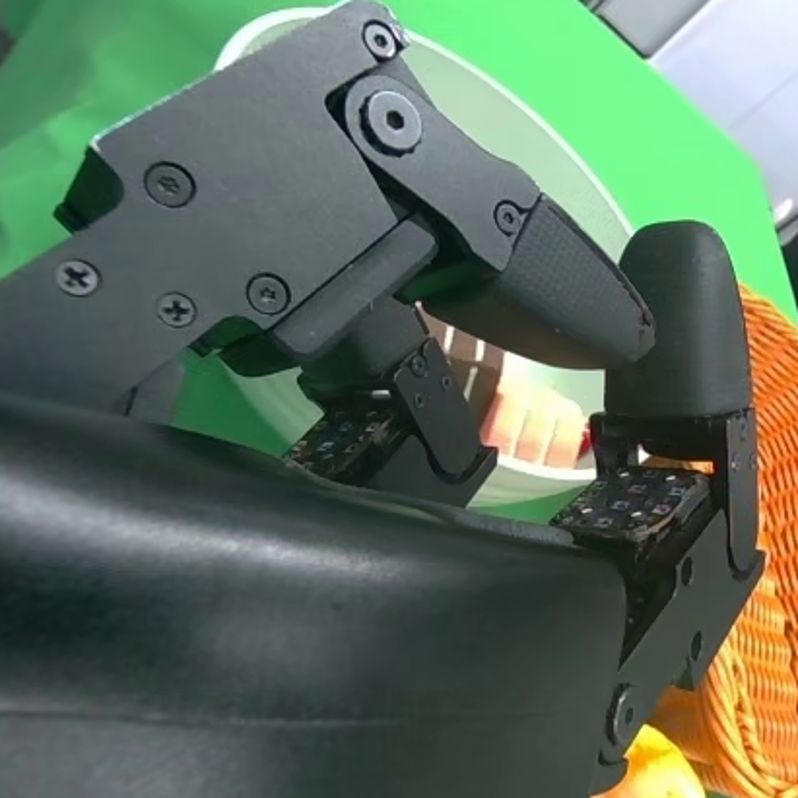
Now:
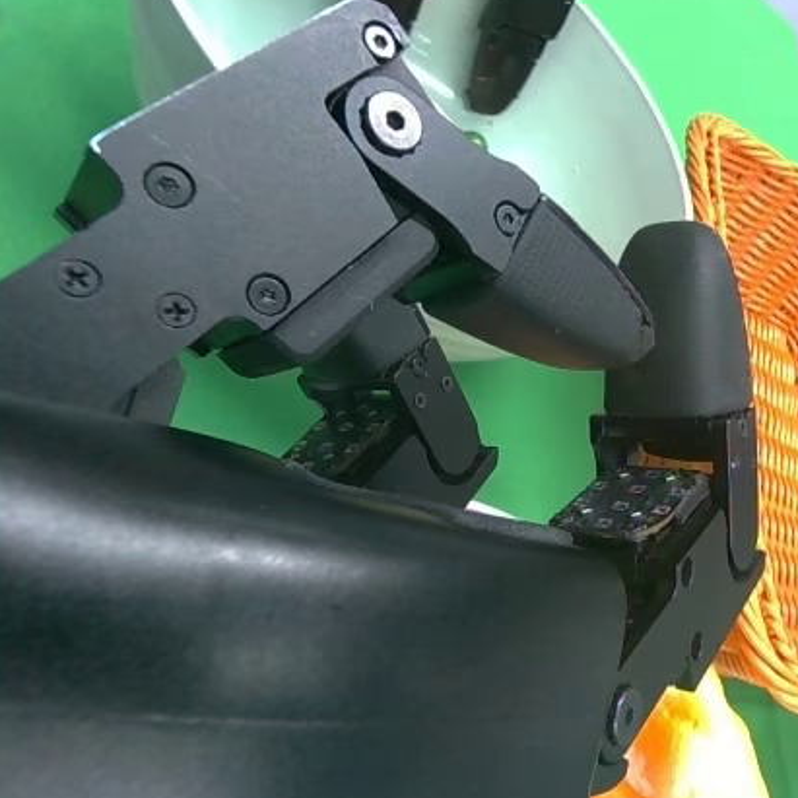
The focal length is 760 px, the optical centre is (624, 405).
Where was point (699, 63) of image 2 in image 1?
[673, 197]
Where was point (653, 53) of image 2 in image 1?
[632, 188]
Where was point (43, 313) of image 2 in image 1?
on the gripper
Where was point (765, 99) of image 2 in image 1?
[732, 231]
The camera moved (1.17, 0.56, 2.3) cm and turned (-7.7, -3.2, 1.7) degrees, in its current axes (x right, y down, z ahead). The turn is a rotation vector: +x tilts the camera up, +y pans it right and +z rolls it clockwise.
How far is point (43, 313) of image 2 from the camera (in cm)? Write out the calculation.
In image 1: it moves with the camera, so can't triangulate
Depth by eye ~ 7.4 cm
